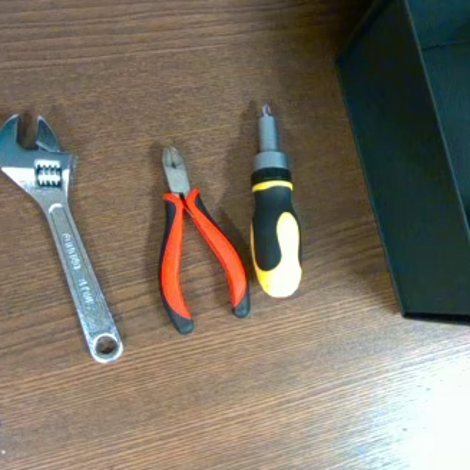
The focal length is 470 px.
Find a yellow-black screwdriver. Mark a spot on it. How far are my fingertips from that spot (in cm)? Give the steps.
Where the fingertips would meet: at (247, 420), depth ≈ 9.5 cm
Yellow-black screwdriver: at (274, 231), depth ≈ 26.8 cm
Forward = object depth - fingertip depth = 26.8 - 9.5 = 17.3 cm
Right of the fingertips ≈ 1.4 cm
Down from the fingertips ≈ -4.8 cm
Distance = sqrt(forward^2 + right^2 + down^2) = sqrt(17.3^2 + 1.4^2 + (-4.8)^2) = 18.0 cm
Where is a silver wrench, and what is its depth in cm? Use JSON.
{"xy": [39, 168], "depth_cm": 26.1}
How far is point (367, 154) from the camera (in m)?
0.30
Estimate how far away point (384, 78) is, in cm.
26.7
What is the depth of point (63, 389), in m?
0.27
